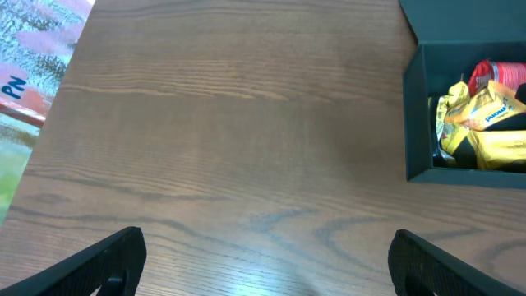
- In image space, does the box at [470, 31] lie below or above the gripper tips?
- above
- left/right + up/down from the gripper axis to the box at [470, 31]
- right: 28.8 cm, up: 5.6 cm
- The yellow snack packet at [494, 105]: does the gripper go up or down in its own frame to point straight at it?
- down
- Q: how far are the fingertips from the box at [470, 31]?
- 44.6 cm
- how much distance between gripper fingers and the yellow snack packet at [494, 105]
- 37.4 cm
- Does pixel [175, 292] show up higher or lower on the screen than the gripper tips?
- lower
